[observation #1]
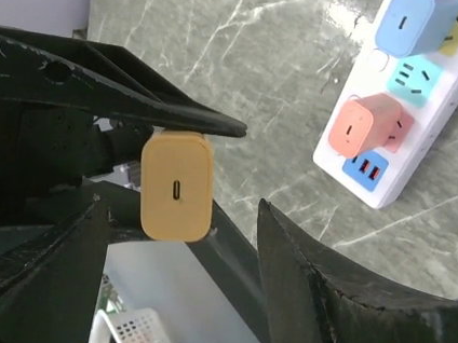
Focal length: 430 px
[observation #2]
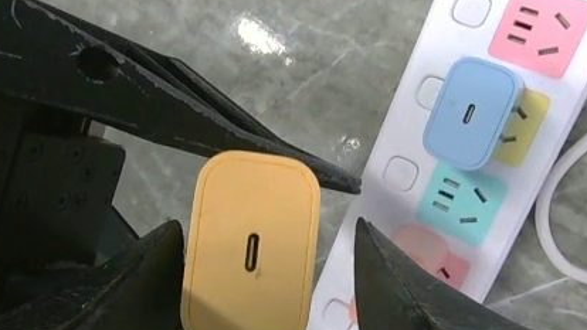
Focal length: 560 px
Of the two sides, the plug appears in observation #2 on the right.
